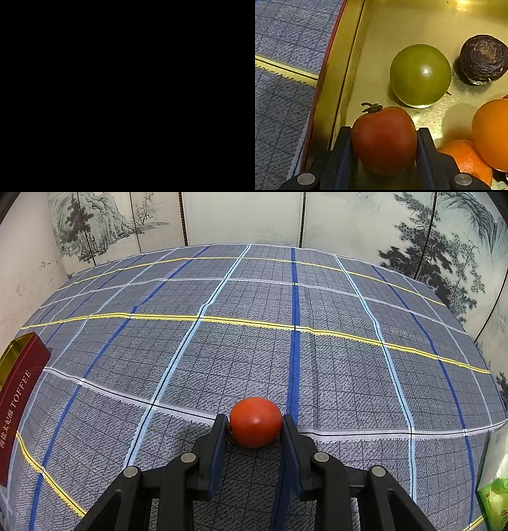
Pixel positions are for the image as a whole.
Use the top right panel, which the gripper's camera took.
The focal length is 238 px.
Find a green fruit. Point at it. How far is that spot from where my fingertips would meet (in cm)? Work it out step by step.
Where the fingertips would meet: pixel (382, 133), depth ≈ 13.1 cm
Green fruit: pixel (420, 75), depth ≈ 12.7 cm
Forward = object depth − fingertip depth = 12.7 − 13.1 = -0.4 cm
Right of the fingertips ≈ 2.0 cm
Down from the fingertips ≈ -3.3 cm
Distance = √(forward² + right² + down²) = √((-0.4)² + 2.0² + (-3.3)²) = 3.9 cm
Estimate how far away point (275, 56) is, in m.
0.167
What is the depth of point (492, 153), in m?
0.102
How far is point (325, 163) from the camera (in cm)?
8.6
